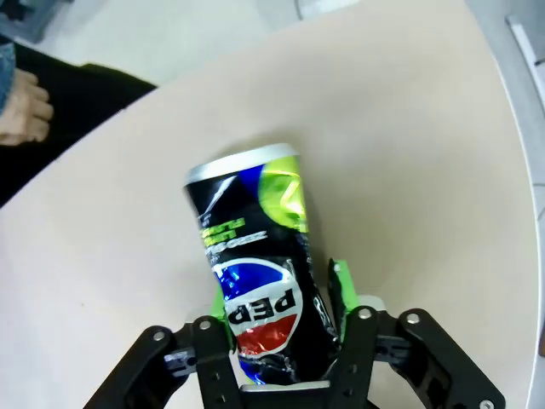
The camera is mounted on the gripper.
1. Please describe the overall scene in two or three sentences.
A black robotic gripper with green inner pads is positioned around a dark Pepsi can with lime-green accents above a pale, curved-edged table. A person's hand and dark clothing are visible at the left edge. A light-coloured floor can be seen beyond the table.
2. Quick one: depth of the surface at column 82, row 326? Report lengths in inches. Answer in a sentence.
It's roughly 7.7 inches from the lens.
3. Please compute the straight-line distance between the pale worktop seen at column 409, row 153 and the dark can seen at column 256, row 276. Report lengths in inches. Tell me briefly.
About 3.8 inches apart.
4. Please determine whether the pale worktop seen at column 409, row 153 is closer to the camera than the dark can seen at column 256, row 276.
No.
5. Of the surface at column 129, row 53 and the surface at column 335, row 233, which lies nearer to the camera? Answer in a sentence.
It's the surface at column 335, row 233.
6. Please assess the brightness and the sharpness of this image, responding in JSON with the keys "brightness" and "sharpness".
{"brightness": "bright", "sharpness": "slightly soft"}
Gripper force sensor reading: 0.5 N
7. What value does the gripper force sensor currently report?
0.5 N
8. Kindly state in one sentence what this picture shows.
The picture shows a black gripper with a dark Pepsi can between its jaws above a pale table, with part of a person visible to the left.
